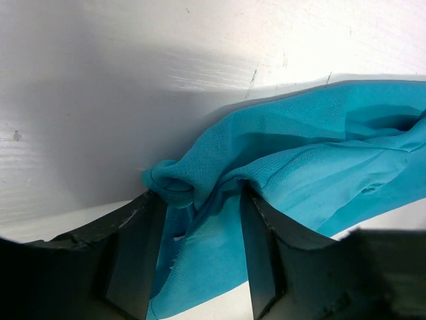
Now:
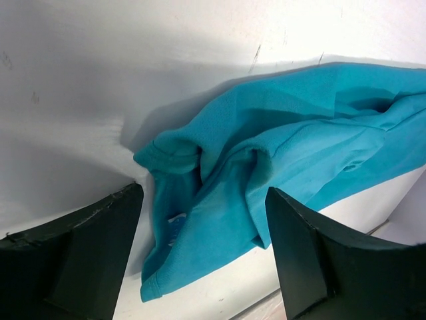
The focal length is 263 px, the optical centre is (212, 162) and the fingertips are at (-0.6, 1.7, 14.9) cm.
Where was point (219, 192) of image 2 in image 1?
[214, 222]
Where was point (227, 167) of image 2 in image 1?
[217, 197]
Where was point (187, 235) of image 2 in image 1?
[180, 265]
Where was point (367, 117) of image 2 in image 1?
[384, 137]
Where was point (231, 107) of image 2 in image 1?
[224, 137]
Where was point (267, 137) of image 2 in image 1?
[258, 167]
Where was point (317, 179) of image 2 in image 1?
[329, 204]
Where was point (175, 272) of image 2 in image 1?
[170, 301]
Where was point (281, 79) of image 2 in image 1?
[281, 103]
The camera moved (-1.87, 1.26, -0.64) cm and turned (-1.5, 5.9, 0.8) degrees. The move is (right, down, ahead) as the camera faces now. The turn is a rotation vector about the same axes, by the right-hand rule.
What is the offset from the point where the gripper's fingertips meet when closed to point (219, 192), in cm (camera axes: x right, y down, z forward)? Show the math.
In image 1: (214, 222)
Lens distortion: small
Without the rotation = (214, 222) rotated by (1.5, -5.9, -0.8) degrees = (188, 215)
Disparity in x = 188 − 219 = -31 px
Pixels from centre = 188 − 212 = -24 px
Depth = (focal length × move right − pixels from centre × move ahead) ÷ disparity = (263 × (-1.87) − (-24) × (-0.64)) ÷ (-31) = (-491.81 − 15.36) ÷ (-31) = -507.17 ÷ (-31) = 16.4 cm
Right of the camera = (x − centre x) × depth ÷ focal length = (219 − 212) × 16.4 ÷ 263 = 0.4 cm
Down from the camera = (y − centre y) × depth ÷ focal length = (192 − 162) × 16.4 ÷ 263 = 1.9 cm
Offset = (right, down, depth) − fingertips = (0.4, 1.9, 16.4) − (-0.6, 1.7, 14.9) = (1.0, 0.2, 1.5) cm
Between the fingers? maybe
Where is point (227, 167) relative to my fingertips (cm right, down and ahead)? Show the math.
In image 1: (217, 197)
Lens distortion: small
Without the rotation = (217, 197) rotated by (1.5, -5.9, -0.8) degrees = (190, 190)
Disparity in x = 190 − 227 = -37 px
Pixels from centre = 190 − 212 = -22 px
Depth = (focal length × move right − pixels from centre × move ahead) ÷ disparity = (263 × (-1.87) − (-22) × (-0.64)) ÷ (-37) = (-491.81 − 14.08) ÷ (-37) = -505.89 ÷ (-37) = 13.7 cm
Right of the camera = (x − centre x) × depth ÷ focal length = (227 − 212) × 13.7 ÷ 263 = 0.8 cm
Down from the camera = (y − centre y) × depth ÷ focal length = (167 − 162) × 13.7 ÷ 263 = 0.3 cm
Offset = (right, down, depth) − fingertips = (0.8, 0.3, 13.7) − (-0.6, 1.7, 14.9) = (1.4, -1.4, -1.2) cm
Between the fingers? no
